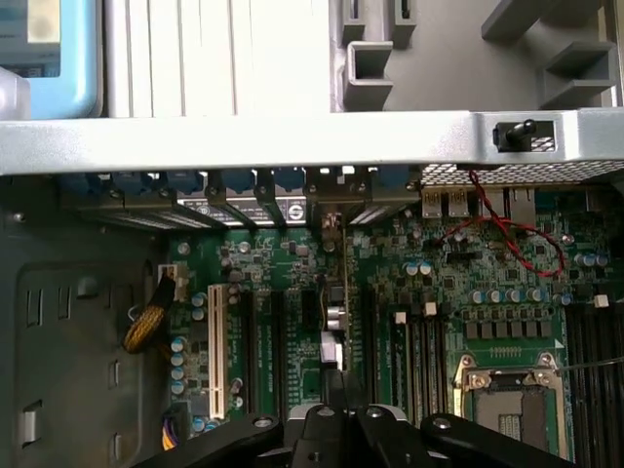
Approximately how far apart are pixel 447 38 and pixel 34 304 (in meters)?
0.31

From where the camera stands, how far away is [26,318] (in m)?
0.14

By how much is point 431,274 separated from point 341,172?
0.458 ft

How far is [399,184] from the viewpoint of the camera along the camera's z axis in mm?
160

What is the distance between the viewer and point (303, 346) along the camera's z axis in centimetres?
26.3

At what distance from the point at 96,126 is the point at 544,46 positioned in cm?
32.1

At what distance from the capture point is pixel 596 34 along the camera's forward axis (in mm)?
294

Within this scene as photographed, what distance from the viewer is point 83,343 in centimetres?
17.5

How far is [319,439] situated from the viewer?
0.09 metres

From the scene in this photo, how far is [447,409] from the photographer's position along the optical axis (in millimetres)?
259

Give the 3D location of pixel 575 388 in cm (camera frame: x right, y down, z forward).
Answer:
(18.3, 10.4, 26.3)

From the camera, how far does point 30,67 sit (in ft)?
0.86

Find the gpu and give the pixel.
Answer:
(336, 327)

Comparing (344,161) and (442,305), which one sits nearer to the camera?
(344,161)

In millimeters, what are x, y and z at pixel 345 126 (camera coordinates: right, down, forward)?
(11, -35, 119)

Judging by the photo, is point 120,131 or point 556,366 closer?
point 120,131

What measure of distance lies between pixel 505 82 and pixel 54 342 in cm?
32.9
